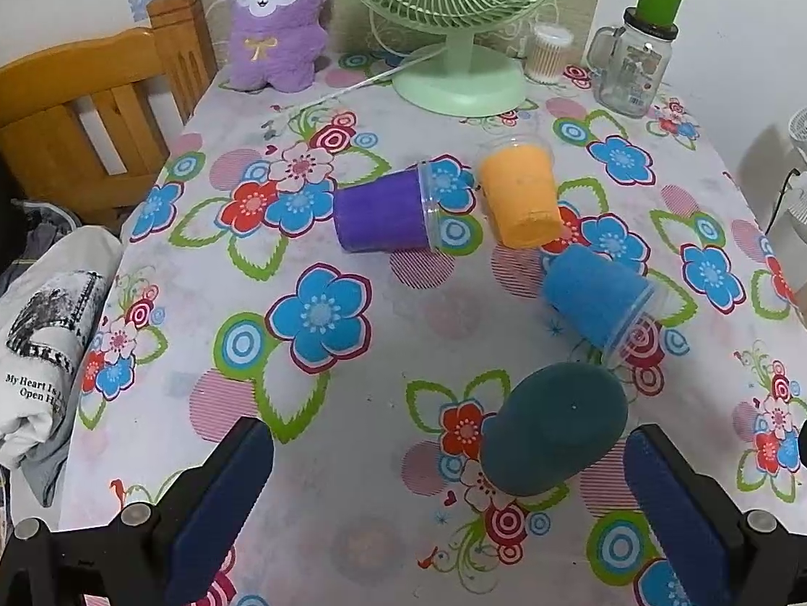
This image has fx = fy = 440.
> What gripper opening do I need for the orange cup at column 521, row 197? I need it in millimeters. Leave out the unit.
63
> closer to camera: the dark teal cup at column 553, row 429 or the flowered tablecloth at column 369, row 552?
dark teal cup
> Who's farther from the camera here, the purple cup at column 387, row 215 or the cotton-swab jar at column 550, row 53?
cotton-swab jar
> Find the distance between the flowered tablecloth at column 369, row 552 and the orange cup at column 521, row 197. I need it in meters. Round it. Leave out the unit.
0.29
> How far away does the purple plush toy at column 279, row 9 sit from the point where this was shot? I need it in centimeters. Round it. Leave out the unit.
42
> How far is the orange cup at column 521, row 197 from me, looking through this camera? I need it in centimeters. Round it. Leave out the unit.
36
